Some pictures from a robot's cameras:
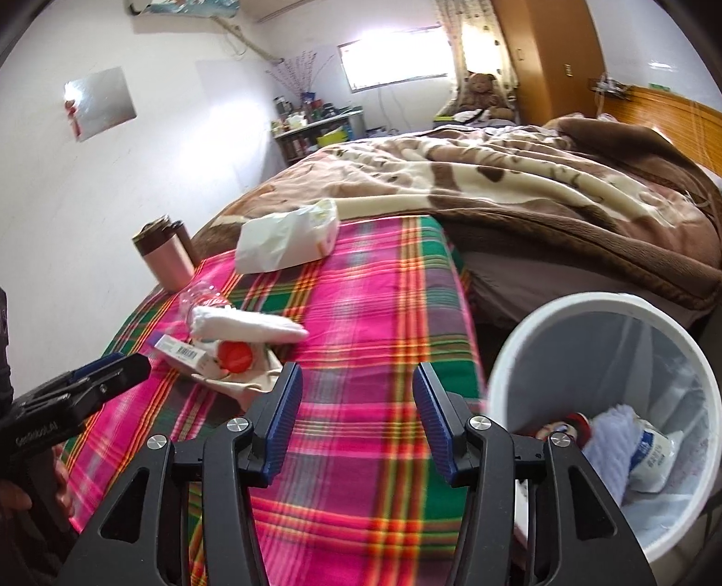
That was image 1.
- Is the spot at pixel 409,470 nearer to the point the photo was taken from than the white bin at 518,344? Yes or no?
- Yes
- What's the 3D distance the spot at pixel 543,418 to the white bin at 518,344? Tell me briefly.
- About 115mm apart.
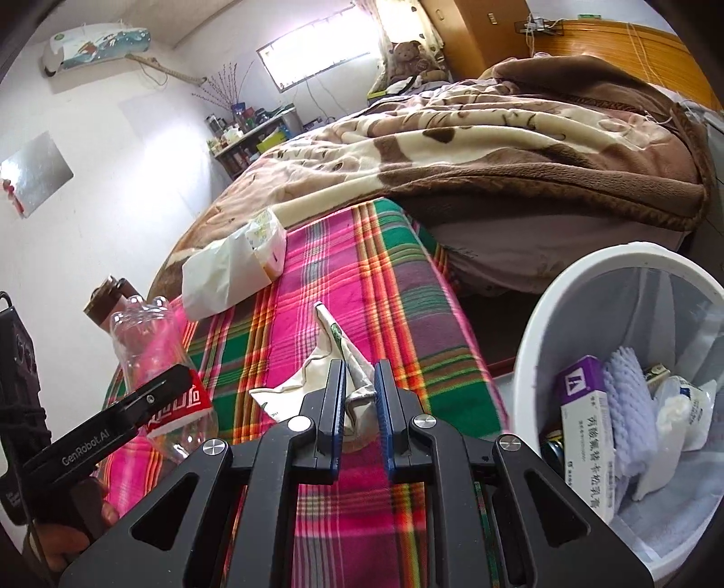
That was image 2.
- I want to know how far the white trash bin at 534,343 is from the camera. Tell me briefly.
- It's roughly 137mm from the lens.
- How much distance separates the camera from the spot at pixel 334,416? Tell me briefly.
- It's 83mm away.
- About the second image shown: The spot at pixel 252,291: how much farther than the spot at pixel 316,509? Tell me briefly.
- The gap is 160mm.
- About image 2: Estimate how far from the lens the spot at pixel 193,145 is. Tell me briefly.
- It's about 1688mm away.
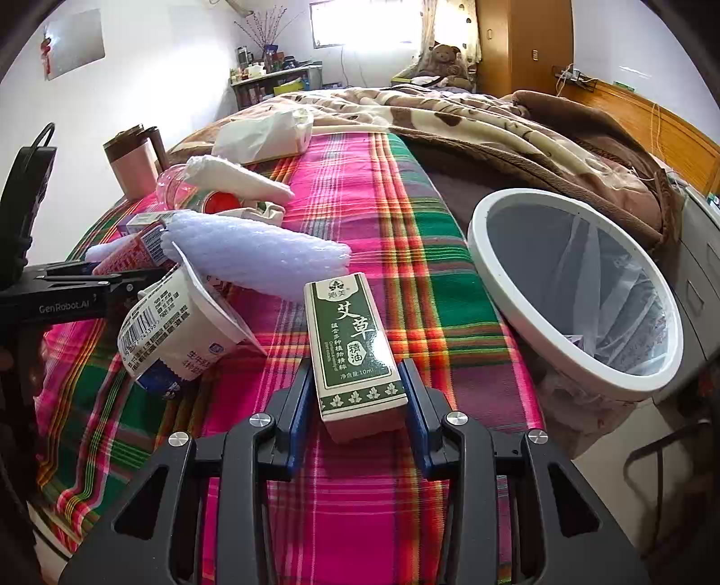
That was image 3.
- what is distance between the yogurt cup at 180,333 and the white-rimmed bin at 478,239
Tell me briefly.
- About 192mm apart.
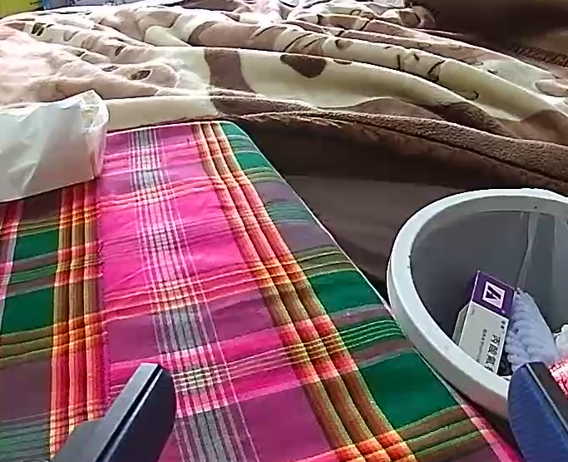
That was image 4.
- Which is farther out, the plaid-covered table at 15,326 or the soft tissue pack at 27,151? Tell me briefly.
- It would be the soft tissue pack.
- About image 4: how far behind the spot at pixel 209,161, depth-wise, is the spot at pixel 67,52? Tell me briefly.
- by 561mm
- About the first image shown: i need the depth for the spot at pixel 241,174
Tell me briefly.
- Roughly 1776mm from the viewpoint.
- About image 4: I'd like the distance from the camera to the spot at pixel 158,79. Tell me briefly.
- Close to 830mm.
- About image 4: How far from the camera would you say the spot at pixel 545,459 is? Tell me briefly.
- Depth: 85mm.
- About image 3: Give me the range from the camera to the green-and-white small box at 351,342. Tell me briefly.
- It's roughly 107mm from the lens.
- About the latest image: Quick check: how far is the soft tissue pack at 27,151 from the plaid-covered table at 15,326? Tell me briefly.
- Approximately 165mm.
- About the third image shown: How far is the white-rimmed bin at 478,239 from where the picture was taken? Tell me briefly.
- Its depth is about 182mm.
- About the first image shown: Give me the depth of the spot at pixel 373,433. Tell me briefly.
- That's 174mm.
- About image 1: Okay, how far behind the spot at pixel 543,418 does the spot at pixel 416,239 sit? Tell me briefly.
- Looks like 138mm.
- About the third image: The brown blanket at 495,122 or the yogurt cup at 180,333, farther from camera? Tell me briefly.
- It's the brown blanket.
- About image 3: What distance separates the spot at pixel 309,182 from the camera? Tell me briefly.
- That's 282mm.
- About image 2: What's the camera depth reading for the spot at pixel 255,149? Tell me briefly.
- 2048mm, roughly.
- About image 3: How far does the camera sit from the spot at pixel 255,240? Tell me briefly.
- 139mm from the camera.
